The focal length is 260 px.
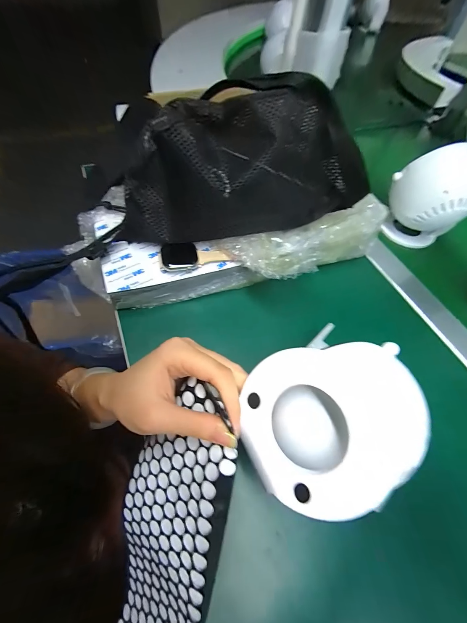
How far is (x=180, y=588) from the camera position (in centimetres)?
16.0

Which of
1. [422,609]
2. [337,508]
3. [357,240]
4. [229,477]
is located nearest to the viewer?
[337,508]

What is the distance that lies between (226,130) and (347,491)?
0.297 m

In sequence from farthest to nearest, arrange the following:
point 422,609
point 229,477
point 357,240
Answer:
point 357,240 > point 422,609 > point 229,477

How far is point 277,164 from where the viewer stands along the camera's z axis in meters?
0.282

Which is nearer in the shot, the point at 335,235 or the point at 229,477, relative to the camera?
the point at 229,477

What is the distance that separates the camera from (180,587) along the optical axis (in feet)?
0.525

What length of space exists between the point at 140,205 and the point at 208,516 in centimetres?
28.1

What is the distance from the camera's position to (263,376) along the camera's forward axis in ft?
0.521

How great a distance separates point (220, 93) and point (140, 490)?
348mm

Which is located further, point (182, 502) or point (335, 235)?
point (335, 235)

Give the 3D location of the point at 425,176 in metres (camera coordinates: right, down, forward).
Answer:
(0.250, -0.175, 0.349)

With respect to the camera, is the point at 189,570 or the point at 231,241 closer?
the point at 189,570

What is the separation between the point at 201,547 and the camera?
0.503 feet

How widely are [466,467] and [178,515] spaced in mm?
298

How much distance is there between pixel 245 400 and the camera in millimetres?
162

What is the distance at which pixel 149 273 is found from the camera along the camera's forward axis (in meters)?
0.289

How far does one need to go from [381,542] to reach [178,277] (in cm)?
34.4

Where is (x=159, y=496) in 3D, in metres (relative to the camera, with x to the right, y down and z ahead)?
(-0.051, 0.129, 0.176)

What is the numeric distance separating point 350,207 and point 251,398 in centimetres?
27.9

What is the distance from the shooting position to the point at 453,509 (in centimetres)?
25.2

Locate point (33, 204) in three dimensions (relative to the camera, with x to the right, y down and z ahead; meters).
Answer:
(-1.343, -0.710, 1.777)

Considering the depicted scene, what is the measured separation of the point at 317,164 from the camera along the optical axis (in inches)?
11.06
